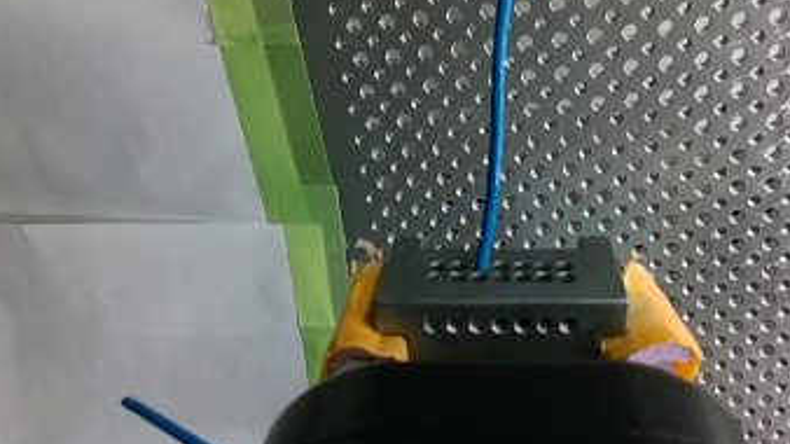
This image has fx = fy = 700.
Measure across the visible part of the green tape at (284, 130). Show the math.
Real span: about 5.0 cm
Endpoints: (246, 139), (319, 122)
Span in the image = sqrt((319 - 246)^2 + (139 - 122)^2) = 75 px
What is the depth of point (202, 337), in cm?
52.4
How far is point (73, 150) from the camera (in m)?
0.472
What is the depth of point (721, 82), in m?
0.410
